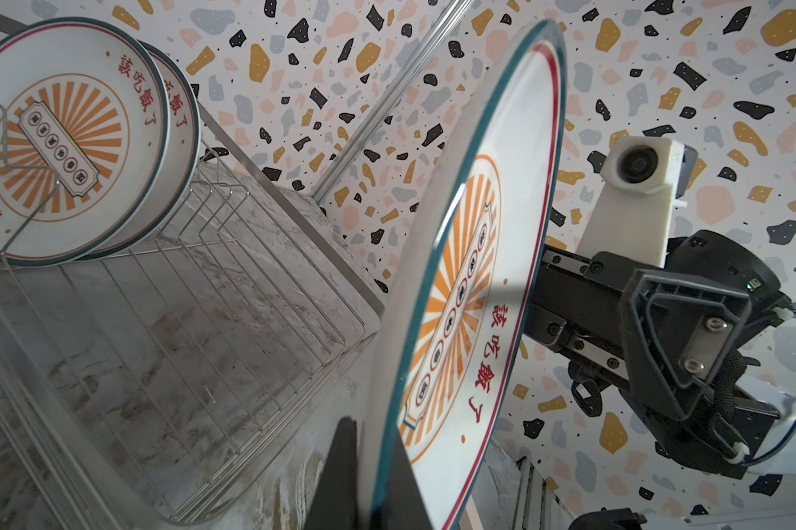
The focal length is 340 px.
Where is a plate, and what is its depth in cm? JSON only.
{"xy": [72, 79], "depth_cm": 26.9}
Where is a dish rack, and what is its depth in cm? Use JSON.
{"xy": [153, 362], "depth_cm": 29.2}
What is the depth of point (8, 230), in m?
0.248
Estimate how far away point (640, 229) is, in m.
0.216
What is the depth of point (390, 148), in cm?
87.3
